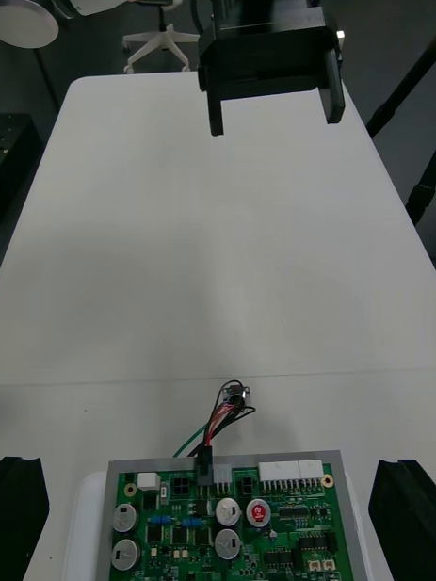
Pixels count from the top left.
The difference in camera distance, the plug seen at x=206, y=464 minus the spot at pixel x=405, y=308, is -0.275 meters.
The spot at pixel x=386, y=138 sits 2.166 meters from the camera.
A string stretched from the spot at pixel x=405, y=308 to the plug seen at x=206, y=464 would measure 0.415 meters.
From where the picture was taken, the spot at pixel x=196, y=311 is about 0.561 meters away.
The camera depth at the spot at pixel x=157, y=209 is 0.691 meters.
